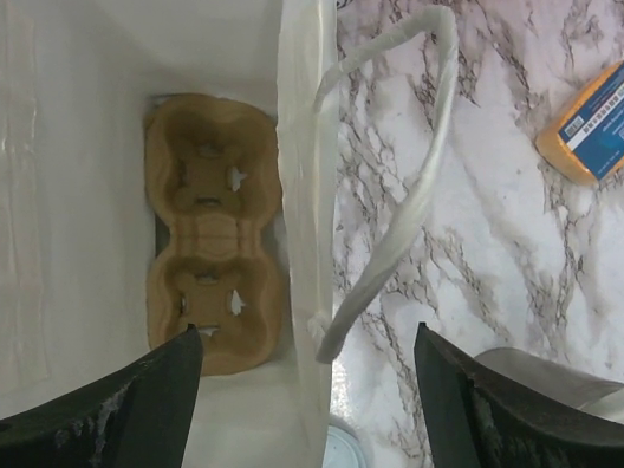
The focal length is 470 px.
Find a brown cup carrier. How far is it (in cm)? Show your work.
Location: (213, 184)
Edge pixels: (212, 98), (217, 373)
Apparent size = √((217 - 212)² + (373 - 98)²) = 275 px
Physical size ≈ 21.4 cm
Depth = focal length · physical size / apparent size = 470 · 21.4 / 275 = 36.6 cm
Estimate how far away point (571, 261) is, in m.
0.449
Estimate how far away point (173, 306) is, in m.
0.361
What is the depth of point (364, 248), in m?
0.428
